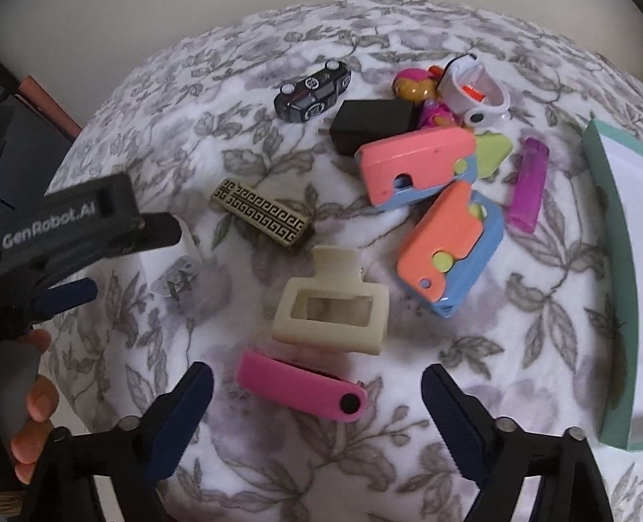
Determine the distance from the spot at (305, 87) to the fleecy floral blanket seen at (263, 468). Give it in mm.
260 mm or so.
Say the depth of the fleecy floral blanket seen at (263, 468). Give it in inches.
Somewhere near 5 in.
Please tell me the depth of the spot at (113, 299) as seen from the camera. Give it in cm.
It's about 20 cm away.
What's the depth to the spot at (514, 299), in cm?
Maybe 13 cm.
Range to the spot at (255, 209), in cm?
It's 17 cm away.
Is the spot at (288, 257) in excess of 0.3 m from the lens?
No.
